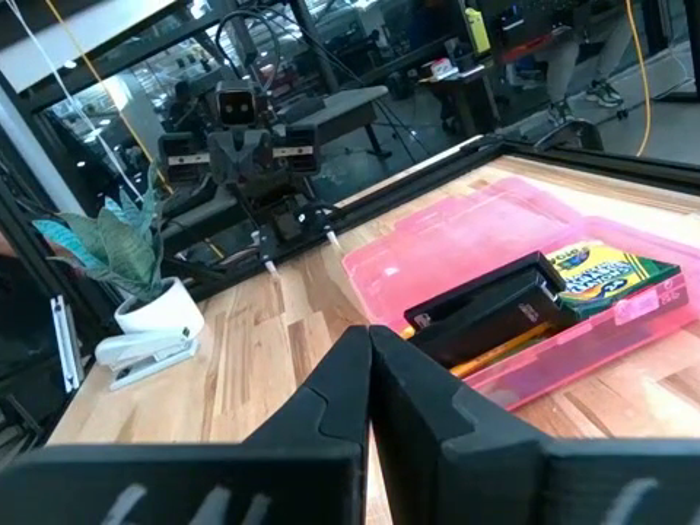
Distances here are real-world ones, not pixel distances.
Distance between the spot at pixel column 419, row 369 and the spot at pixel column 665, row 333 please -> 0.301m
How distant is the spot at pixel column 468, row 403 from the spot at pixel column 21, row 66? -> 4.047m
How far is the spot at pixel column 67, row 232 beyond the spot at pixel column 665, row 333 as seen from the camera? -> 0.273m
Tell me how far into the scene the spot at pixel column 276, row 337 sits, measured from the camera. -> 0.532m
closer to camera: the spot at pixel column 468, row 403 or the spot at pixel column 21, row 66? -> the spot at pixel column 468, row 403
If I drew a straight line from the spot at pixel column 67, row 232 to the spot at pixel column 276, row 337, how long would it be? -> 0.309m
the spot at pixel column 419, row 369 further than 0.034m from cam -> yes
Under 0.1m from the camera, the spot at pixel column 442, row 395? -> yes
